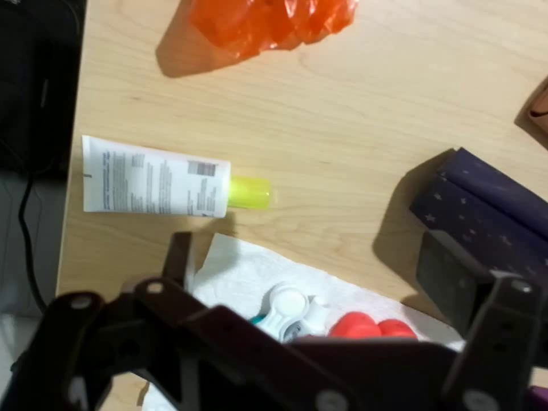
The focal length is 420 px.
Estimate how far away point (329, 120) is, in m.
0.290
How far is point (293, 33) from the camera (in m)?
0.265
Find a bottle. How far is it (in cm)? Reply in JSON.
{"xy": [140, 178], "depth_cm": 27.5}
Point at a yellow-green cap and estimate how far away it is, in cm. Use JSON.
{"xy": [249, 196], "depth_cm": 28.1}
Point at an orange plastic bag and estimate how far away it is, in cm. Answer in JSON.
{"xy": [249, 26], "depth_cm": 23.1}
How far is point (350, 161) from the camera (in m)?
0.303
